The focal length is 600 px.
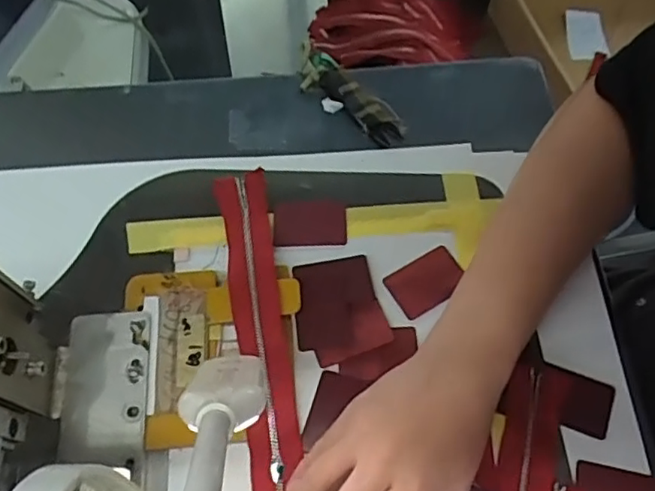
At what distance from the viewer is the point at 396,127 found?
1.564ft

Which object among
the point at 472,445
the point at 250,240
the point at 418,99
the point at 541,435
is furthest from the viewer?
the point at 418,99

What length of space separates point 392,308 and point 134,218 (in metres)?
0.20

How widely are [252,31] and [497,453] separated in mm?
749

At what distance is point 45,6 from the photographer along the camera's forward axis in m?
0.66

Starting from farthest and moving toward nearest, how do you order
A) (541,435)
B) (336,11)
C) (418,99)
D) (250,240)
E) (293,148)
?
1. (336,11)
2. (418,99)
3. (293,148)
4. (250,240)
5. (541,435)

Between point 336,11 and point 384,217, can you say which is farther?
point 336,11

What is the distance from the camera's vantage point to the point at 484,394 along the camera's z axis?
1.100 feet

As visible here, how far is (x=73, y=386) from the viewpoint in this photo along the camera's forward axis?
375 millimetres

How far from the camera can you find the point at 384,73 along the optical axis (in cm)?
49.3

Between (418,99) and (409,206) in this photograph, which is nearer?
(409,206)

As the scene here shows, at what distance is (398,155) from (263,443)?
0.23 metres

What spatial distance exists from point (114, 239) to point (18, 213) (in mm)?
71

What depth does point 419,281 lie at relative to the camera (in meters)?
0.41

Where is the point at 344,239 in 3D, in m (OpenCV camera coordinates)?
(0.012, -0.005, 0.428)

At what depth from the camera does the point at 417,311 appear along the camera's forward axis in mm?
403

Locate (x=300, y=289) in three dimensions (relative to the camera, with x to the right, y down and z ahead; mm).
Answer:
(-18, 29, 398)

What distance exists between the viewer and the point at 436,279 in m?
0.41

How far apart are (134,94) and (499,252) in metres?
0.32

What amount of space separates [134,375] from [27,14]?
1.589 feet

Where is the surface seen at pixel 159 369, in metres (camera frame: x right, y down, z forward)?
(-0.107, 0.079, 0.384)

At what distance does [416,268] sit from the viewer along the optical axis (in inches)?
16.44

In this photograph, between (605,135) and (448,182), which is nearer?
(605,135)
